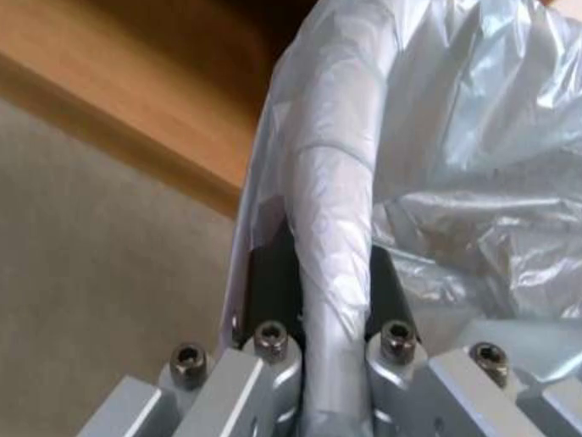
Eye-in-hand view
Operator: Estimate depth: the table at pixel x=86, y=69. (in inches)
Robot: 14.7 in.
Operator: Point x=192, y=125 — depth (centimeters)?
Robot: 42.8 cm.
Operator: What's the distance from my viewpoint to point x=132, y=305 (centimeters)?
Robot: 40.0 cm.
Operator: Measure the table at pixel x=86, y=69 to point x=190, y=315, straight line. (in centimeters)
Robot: 20.6 cm.
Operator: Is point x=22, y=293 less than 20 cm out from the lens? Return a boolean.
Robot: False
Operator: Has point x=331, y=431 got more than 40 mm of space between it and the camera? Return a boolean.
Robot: True
